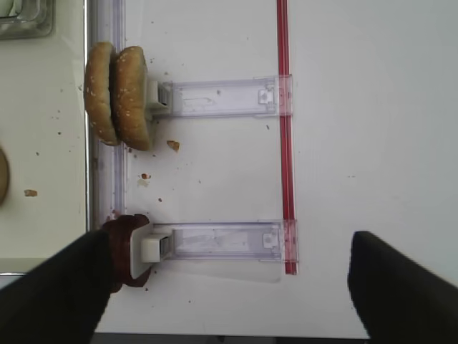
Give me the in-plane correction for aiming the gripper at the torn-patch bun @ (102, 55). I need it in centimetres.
You'd go 9.3 centimeters left and 5.1 centimeters up.
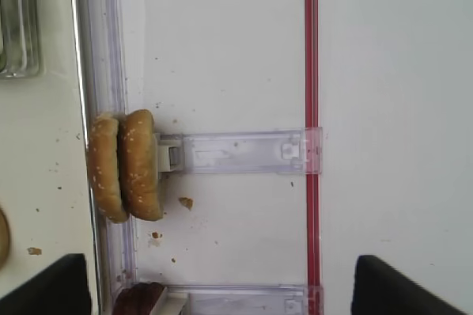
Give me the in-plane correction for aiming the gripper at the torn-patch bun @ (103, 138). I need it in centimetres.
You'd go 7.5 centimeters left and 0.6 centimeters up.
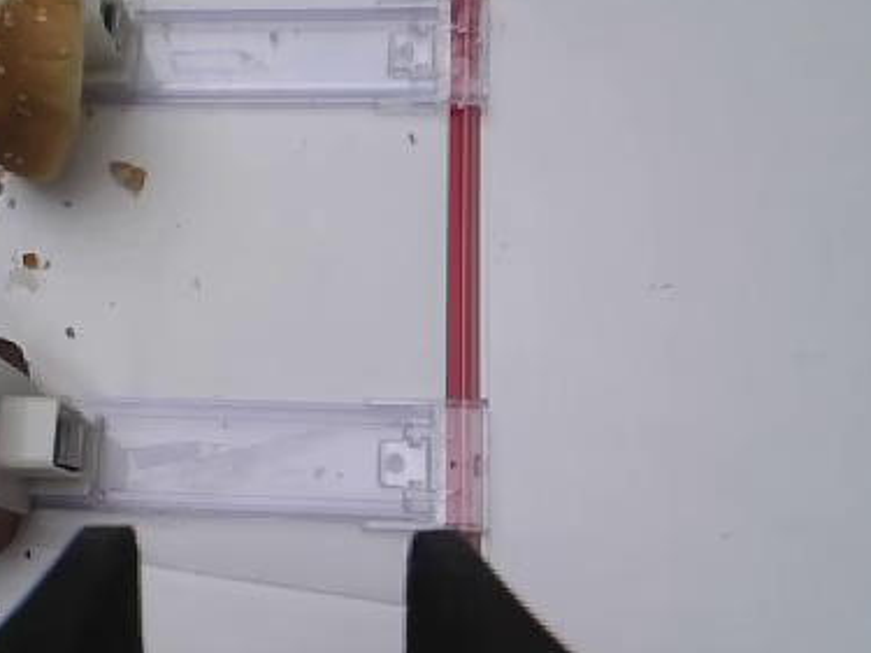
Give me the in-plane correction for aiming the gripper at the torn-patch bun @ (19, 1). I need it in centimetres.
You'd go 6.8 centimeters left and 3.7 centimeters up.
